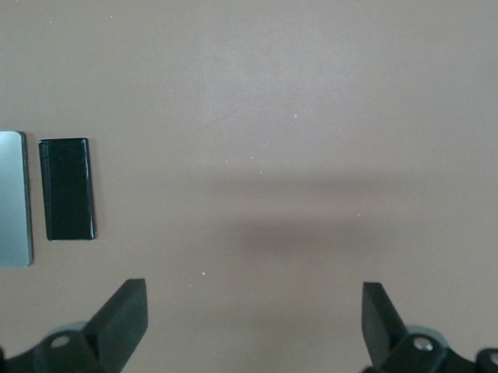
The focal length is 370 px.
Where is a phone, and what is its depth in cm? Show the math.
Pixel: (67, 188)
Edge pixels: (63, 139), (72, 239)
Apparent size = √((72 − 63)² + (239 − 139)²) = 100 px
Physical size ≈ 15.4 cm
Depth = focal length × physical size ÷ apparent size = 370 × 15.4 ÷ 100 = 57.0 cm
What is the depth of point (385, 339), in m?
0.115
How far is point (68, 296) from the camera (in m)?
0.577
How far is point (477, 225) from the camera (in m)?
0.564
